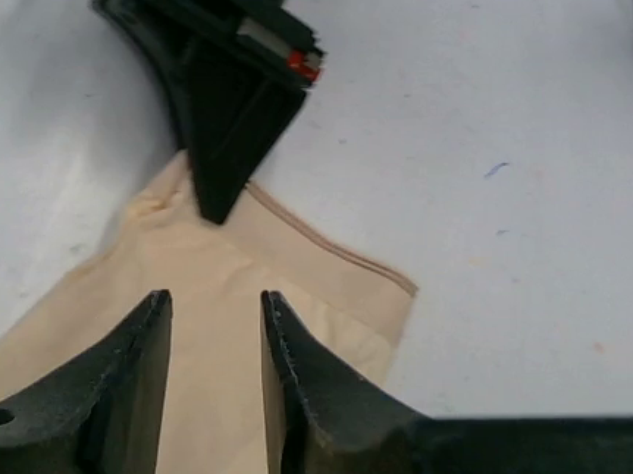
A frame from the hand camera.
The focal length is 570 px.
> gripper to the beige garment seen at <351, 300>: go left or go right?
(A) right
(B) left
A
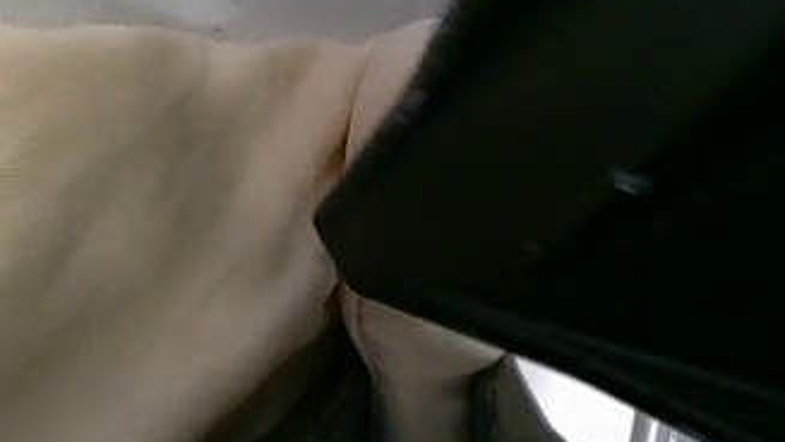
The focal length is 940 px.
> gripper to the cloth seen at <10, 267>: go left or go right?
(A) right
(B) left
B
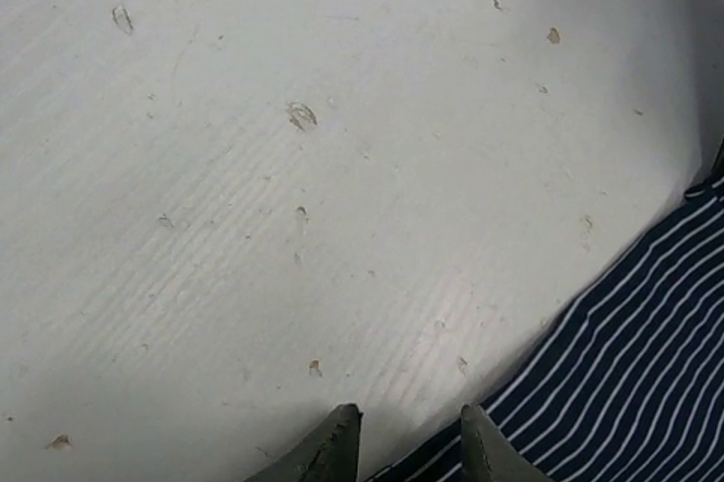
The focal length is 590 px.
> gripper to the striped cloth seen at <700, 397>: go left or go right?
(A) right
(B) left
A
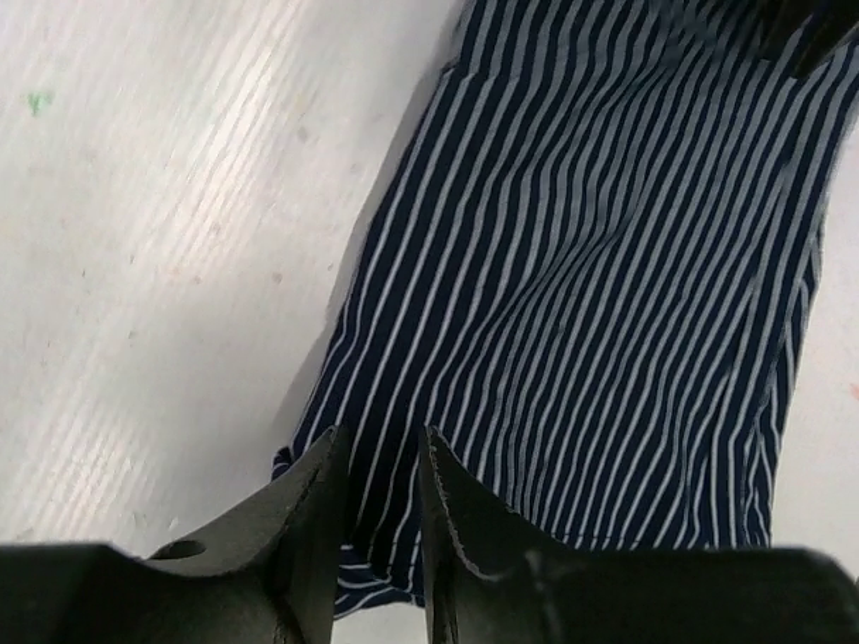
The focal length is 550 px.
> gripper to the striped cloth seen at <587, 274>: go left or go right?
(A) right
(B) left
A
